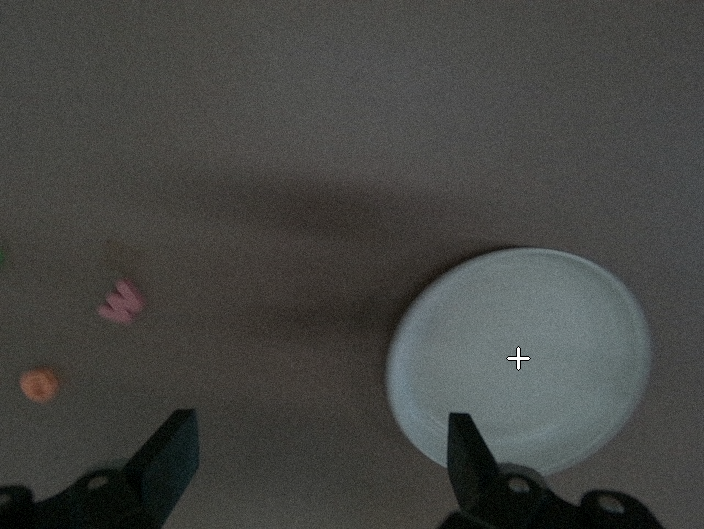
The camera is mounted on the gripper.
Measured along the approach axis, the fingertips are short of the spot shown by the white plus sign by 17.6cm.
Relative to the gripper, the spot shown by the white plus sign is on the right.
